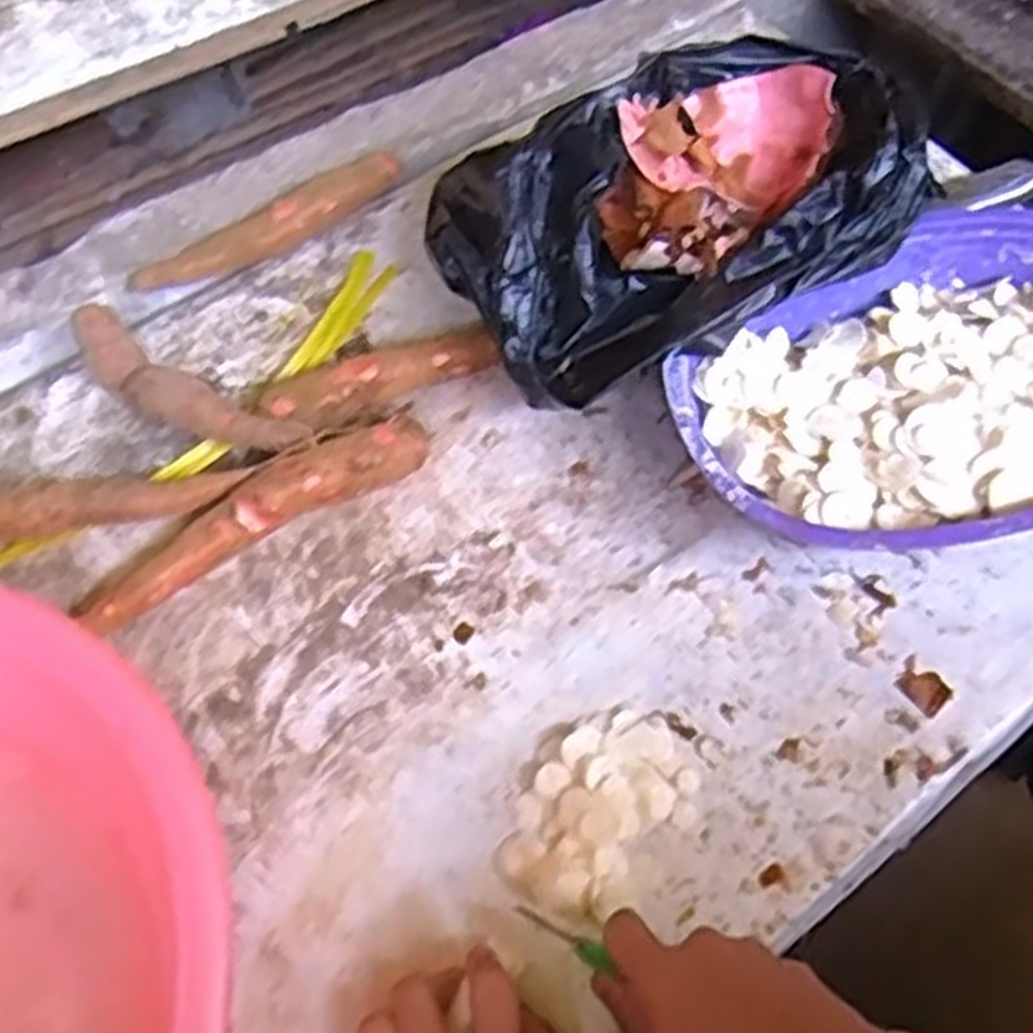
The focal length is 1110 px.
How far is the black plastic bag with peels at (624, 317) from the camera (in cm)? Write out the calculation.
Opposite edges: (471, 302), (905, 90)
Actual size ≈ 30.2 cm
Apparent size = √((905 - 471)² + (302 - 90)²) = 483 px
Distance from the camera = focal length · actual size / apparent size = 1110 · 30.2 / 483 = 69.4 cm
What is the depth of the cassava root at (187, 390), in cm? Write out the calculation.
Opposite edges: (76, 310), (300, 444)
Actual size ≈ 16.3 cm
Apparent size = √((300 - 76)² + (444 - 310)²) = 261 px
Distance from the camera = focal length · actual size / apparent size = 1110 · 16.3 / 261 = 69.3 cm
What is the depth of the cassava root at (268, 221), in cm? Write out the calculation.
Opposite edges: (142, 292), (395, 157)
Actual size ≈ 20.1 cm
Apparent size = √((395 - 142)² + (292 - 157)²) = 287 px
Distance from the camera = focal length · actual size / apparent size = 1110 · 20.1 / 287 = 77.7 cm
